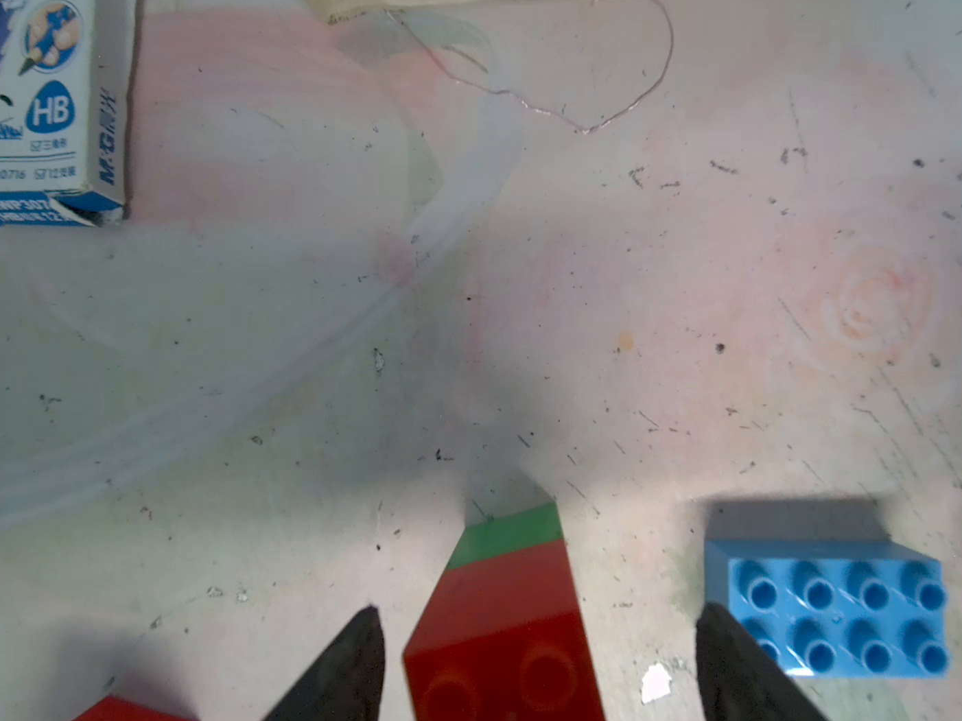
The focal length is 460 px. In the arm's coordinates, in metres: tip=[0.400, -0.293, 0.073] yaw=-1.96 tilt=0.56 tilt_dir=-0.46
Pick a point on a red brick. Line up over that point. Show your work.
Red brick: pixel (501, 667)
Spot straight below the gripper: (540, 612)
Offset right in the image ≈ -0.008 m
Offset up in the image ≈ 0.000 m
Image right, in the arm's axes = (cos(yaw), sin(yaw)) = (cos(-1.96), sin(-1.96)) = (-0.379, -0.925)
Image up, in the arm's axes = (-sin(yaw), cos(yaw)) = (0.925, -0.379)
Move = offset right * image right + offset up * image up = -0.008 * (-0.379, -0.925) + 0.000 * (0.925, -0.379) = (0.003, 0.007) m
Target = tip + move = (0.400, -0.293) + (0.003, 0.007) = (0.403, -0.286) m
Distance to move = sqrt(0.003^2 + 0.007^2) = 0.008 m
Lined up before the move (within 0.02 m)? 0.008 < 0.02, so yes
